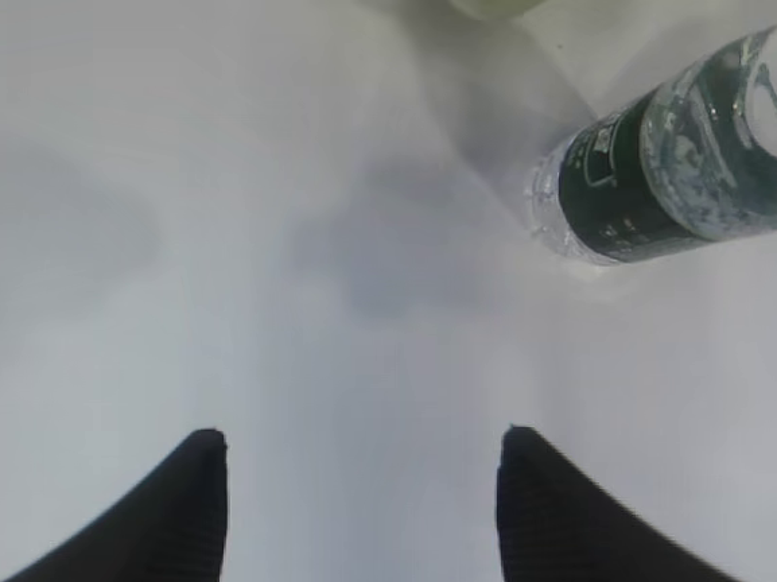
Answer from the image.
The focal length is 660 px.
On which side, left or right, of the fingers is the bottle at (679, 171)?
Pretty sure it's right.
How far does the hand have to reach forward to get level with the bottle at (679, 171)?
Approx. 92 millimeters.
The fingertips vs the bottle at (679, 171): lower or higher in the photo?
In the photo, the fingertips appear lower than the bottle at (679, 171).
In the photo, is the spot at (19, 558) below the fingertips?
Yes.
